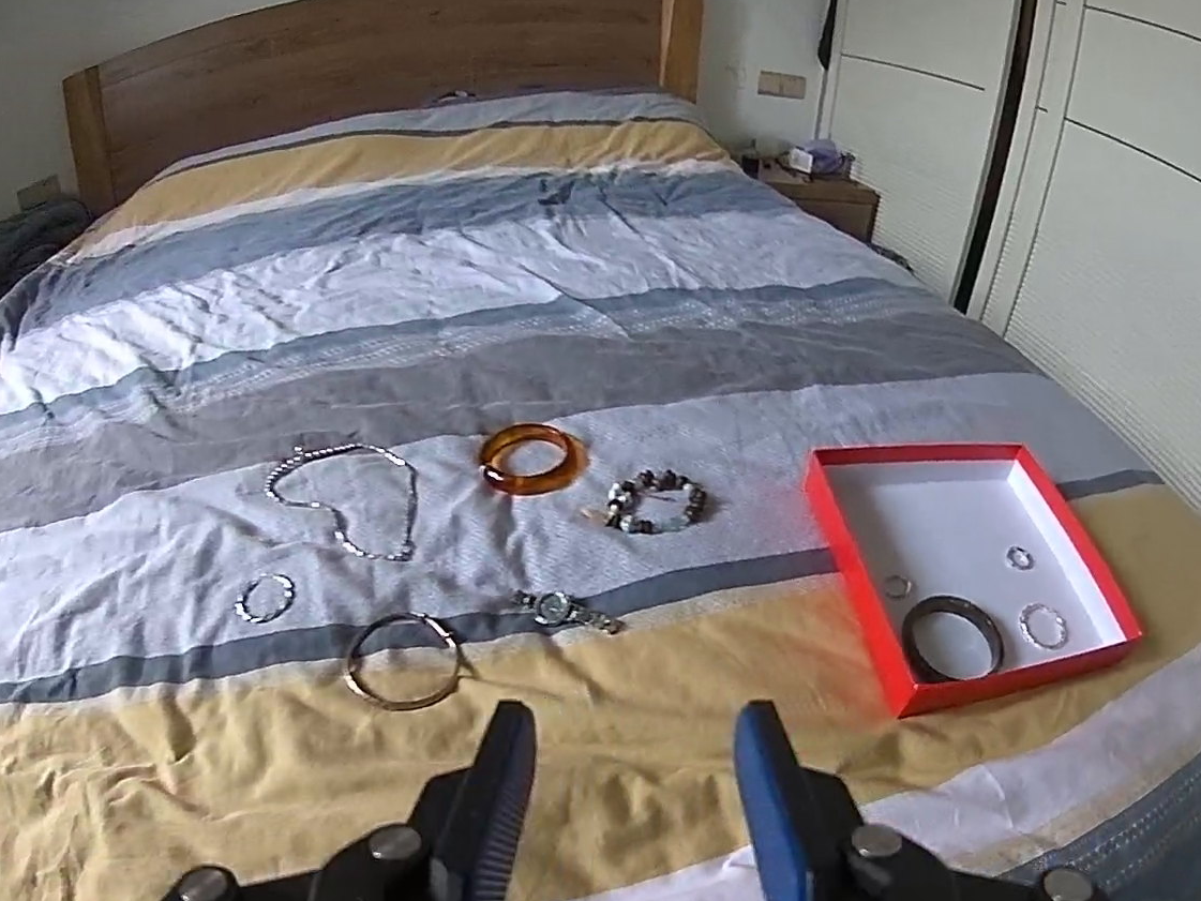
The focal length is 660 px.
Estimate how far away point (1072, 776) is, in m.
0.32
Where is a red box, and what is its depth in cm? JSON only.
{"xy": [921, 513], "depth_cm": 48.1}
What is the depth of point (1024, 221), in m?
1.24
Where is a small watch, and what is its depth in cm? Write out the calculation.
Location: (552, 610)
Opposite edges: (515, 605), (605, 614)
Size in the image = √((605 - 515)² + (614 - 605)²) = 90 px
True size ≈ 5.6 cm
Depth = focal length × true size / size in the image = 660 × 5.6 / 90 = 41.1 cm
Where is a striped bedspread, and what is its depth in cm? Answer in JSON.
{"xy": [772, 339], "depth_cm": 66.3}
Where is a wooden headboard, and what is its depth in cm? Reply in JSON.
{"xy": [320, 58], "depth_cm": 123.9}
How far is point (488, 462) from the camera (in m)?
0.50
